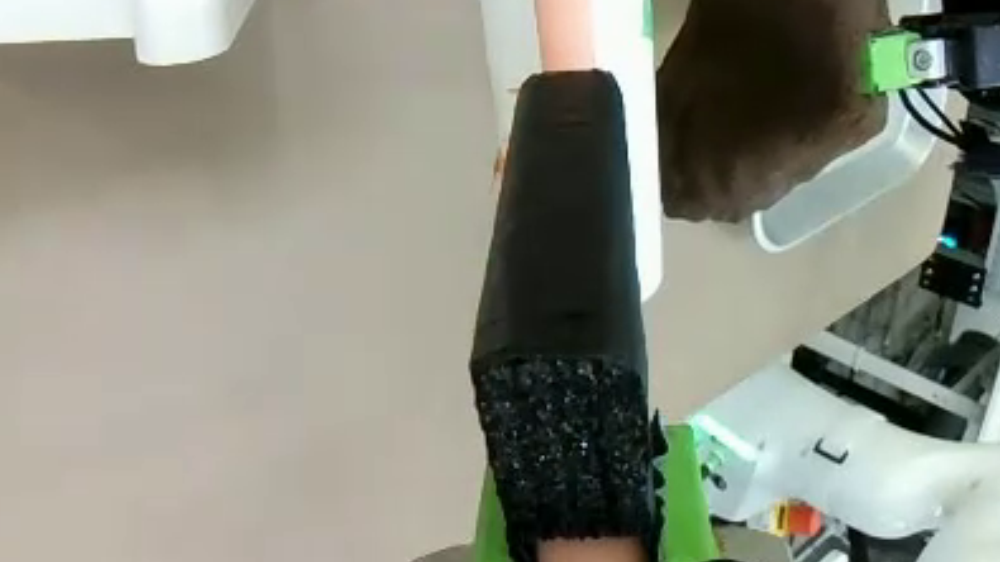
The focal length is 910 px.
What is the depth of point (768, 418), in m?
0.931
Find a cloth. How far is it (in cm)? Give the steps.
Location: (763, 99)
Opposite edges: (671, 46), (888, 26)
Apparent size = √((888 − 671)² + (46 − 26)²) = 218 px
Real size ≈ 9.2 cm
Distance from the camera = focal length × real size ÷ apparent size = 910 × 9.2 ÷ 218 = 38.4 cm
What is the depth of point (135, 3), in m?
0.217
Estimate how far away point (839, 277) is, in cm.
78.7
